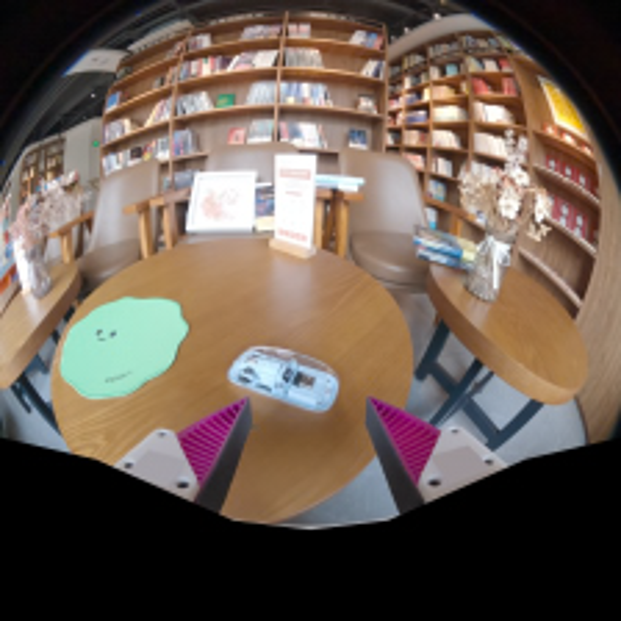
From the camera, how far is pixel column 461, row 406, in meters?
Looks like 0.670 m.
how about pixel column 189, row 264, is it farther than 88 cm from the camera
no
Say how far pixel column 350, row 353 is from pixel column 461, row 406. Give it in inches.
That's roughly 26.3 in.
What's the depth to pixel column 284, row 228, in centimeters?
About 51.8 cm.
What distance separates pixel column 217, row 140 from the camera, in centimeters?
Roughly 164.0 cm.
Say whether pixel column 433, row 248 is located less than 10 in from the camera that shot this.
no
